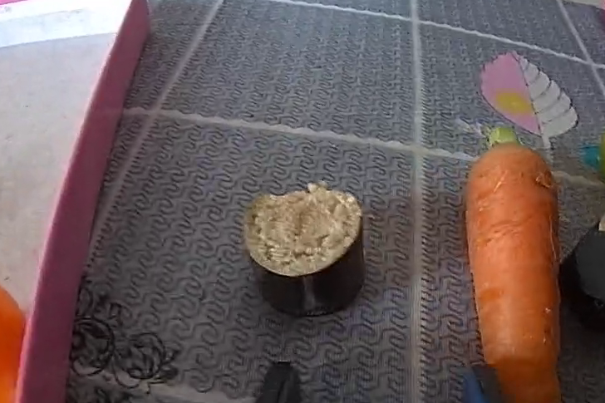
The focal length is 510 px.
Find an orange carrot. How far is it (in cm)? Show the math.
Pixel: (509, 185)
Edge pixels: (474, 290), (557, 289)
Span in pixels = sqrt((557 - 474)**2 + (290 - 289)**2) = 83 px
Actual span ~ 2.3 cm
Distance = focal length * actual span / span in pixels = 510 * 2.3 / 83 = 14.1 cm
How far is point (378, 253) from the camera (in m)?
0.16
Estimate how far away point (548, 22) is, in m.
0.29
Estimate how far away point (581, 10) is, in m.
0.31
